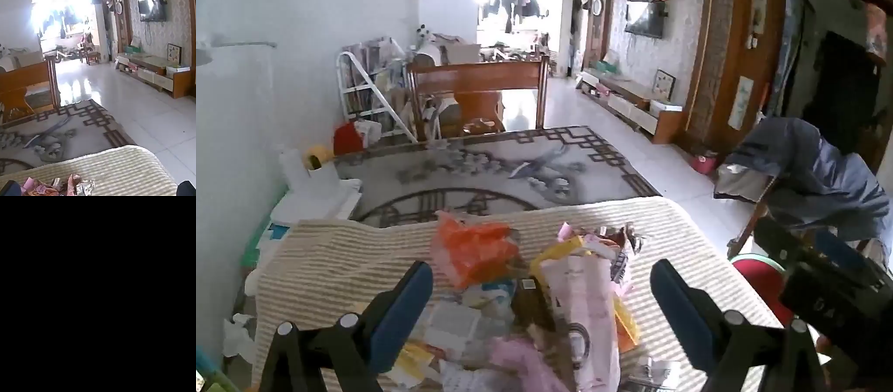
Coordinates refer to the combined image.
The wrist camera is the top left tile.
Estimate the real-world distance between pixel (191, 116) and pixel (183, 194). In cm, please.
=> 219.5 centimetres
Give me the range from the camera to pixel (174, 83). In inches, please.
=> 96.4 inches
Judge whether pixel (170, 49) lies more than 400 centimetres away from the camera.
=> No
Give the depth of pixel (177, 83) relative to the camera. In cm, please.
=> 246.2 centimetres
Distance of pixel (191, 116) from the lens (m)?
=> 2.017 metres
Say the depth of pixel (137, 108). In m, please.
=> 2.363 metres
